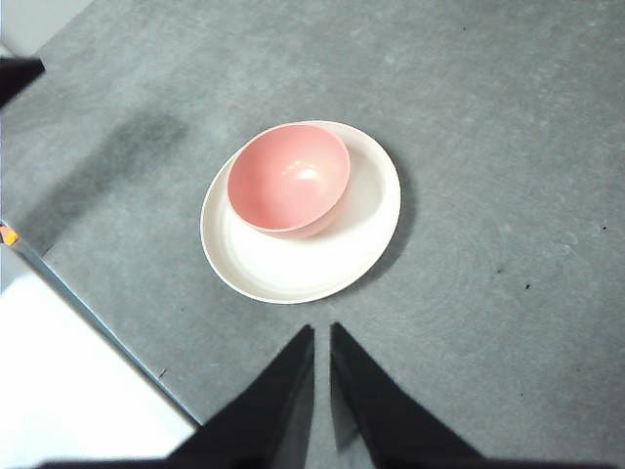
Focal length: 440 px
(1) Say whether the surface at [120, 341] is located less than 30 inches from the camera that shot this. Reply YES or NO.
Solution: YES
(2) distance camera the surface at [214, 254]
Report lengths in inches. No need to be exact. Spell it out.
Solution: Seventeen inches
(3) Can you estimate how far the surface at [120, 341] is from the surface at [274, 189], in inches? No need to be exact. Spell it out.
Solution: Eight inches
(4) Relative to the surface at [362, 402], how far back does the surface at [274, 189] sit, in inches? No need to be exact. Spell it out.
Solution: Fifteen inches
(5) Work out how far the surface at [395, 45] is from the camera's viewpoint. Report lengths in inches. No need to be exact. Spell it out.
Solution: Twenty-one inches
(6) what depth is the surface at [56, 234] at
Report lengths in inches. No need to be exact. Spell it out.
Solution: Twenty inches
